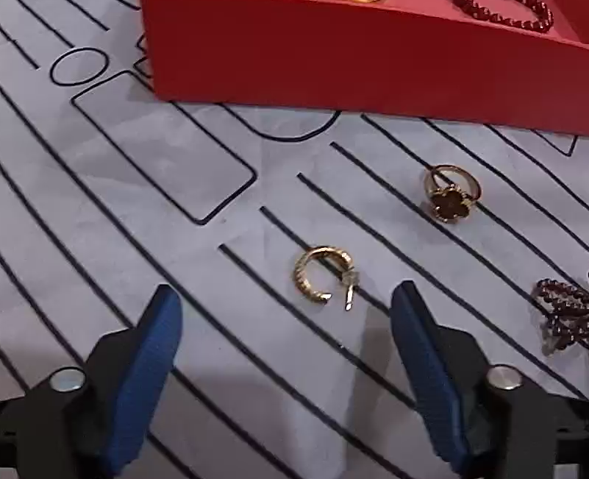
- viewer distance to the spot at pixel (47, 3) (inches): 7.0
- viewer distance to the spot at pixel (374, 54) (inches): 5.4
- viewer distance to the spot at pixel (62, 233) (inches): 5.2
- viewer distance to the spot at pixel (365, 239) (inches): 5.7
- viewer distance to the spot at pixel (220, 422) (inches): 4.5
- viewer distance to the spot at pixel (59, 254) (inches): 5.0
